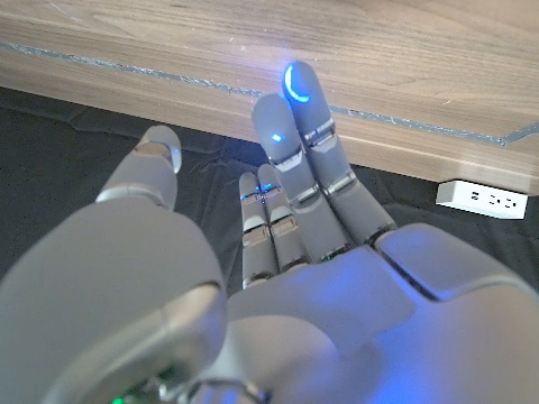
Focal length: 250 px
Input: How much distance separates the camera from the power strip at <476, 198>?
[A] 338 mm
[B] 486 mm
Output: B
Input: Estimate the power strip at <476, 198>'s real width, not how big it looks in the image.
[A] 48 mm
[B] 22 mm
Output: A
